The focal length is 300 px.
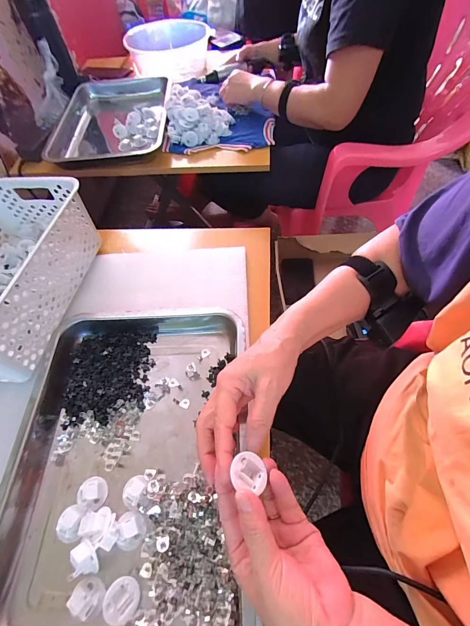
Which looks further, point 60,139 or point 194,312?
point 60,139

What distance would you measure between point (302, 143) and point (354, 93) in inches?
10.27

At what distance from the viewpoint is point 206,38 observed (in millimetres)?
895

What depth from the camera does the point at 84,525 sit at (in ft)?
1.077

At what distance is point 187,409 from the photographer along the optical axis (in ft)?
1.327

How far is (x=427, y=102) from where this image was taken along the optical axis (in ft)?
2.888

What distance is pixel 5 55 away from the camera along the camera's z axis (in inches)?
27.69

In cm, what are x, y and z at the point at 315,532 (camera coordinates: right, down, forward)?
(7.1, 19.4, 26.8)

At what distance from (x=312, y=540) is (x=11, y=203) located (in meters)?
0.675

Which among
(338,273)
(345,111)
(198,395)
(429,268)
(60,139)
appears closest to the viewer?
(429,268)

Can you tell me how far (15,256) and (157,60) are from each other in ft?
2.299

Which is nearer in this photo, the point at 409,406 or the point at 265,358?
the point at 265,358

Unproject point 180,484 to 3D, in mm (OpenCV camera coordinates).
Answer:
(-64, 202, 358)

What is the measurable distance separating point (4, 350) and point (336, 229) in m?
1.198

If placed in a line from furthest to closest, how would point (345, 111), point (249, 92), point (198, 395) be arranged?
1. point (249, 92)
2. point (345, 111)
3. point (198, 395)

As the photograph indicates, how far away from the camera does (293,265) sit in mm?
885

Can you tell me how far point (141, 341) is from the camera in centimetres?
45.9

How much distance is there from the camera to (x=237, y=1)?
1205mm

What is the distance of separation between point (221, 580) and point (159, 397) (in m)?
0.210

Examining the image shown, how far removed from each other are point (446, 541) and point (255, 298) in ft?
1.301

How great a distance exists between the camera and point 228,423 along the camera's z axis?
10.91 inches

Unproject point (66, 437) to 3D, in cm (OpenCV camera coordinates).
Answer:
(-22.0, 16.2, 39.4)

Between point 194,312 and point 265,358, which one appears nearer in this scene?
point 265,358
